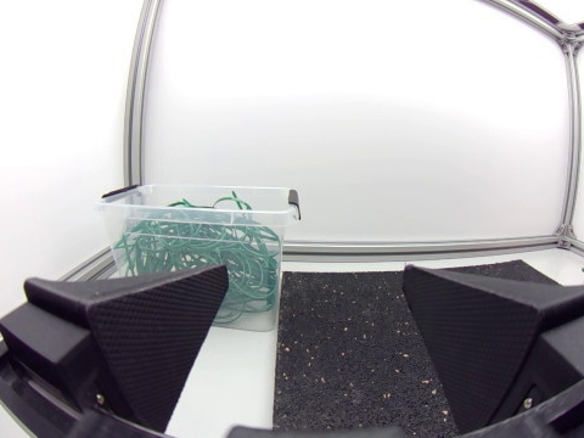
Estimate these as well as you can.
| closest to lens, the spot at (288, 156) or the spot at (458, 354) | The spot at (458, 354). |
| bin (x, y) | (198, 248) |
